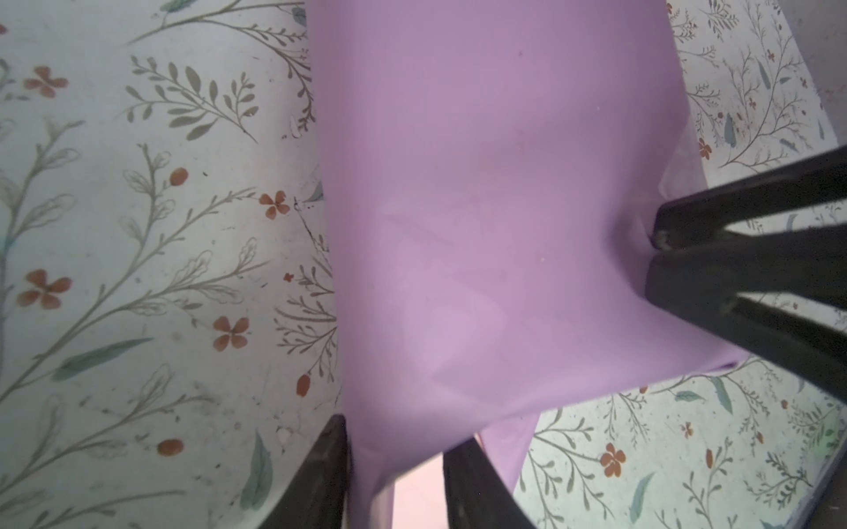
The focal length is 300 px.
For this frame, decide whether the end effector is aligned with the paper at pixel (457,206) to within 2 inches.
nope

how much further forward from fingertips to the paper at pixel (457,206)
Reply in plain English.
About 0.4 inches.

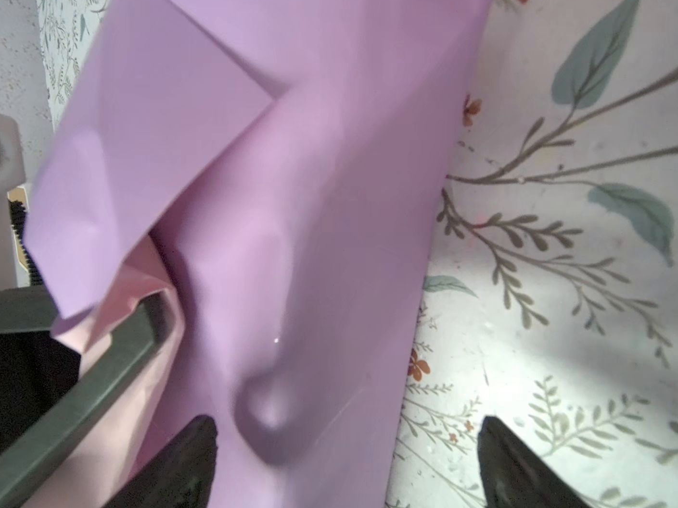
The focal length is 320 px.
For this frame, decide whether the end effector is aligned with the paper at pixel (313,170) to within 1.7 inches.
nope

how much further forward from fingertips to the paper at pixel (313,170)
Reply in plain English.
About 0.8 inches.

